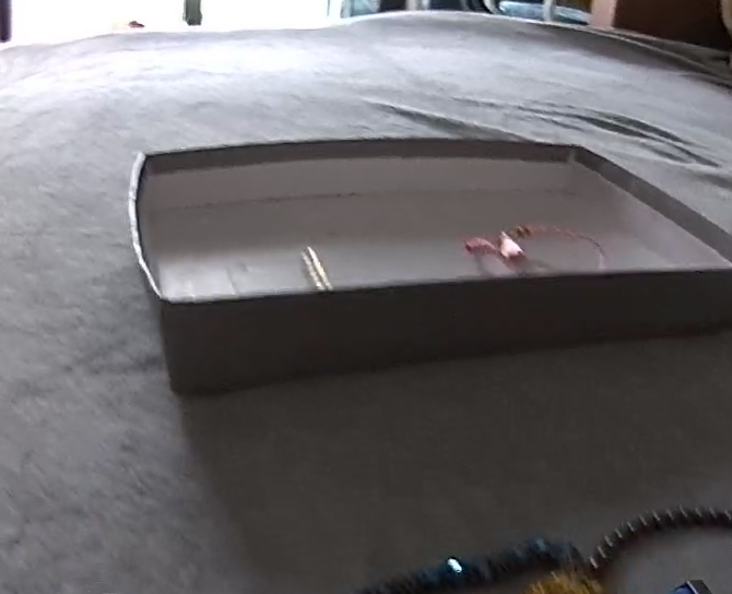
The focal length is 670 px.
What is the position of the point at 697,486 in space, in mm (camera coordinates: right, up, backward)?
(115, -63, -207)

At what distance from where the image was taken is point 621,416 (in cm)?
24.1

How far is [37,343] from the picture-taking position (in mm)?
258

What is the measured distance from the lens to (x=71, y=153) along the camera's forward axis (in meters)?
0.484

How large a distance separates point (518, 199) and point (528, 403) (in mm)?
228

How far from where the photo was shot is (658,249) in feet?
1.273

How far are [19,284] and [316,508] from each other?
0.207 meters

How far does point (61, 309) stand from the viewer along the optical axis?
284 millimetres

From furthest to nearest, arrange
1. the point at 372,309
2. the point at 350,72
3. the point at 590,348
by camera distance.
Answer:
the point at 350,72
the point at 590,348
the point at 372,309

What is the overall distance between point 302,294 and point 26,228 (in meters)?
0.231

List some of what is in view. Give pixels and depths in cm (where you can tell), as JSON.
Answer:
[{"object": "thin gold bar", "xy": [315, 269], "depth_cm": 31.7}, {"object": "pink cord bracelet", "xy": [531, 245]}, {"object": "grey shallow box", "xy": [460, 337], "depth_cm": 25.7}]

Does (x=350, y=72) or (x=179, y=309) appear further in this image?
(x=350, y=72)

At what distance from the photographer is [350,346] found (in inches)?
9.54

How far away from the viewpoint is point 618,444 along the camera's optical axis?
225 millimetres

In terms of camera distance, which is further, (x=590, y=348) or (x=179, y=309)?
(x=590, y=348)

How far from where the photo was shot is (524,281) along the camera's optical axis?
0.251 metres

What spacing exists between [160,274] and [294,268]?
6.4 cm

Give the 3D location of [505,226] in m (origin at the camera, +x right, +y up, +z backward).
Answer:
(0.082, 0.043, -0.397)
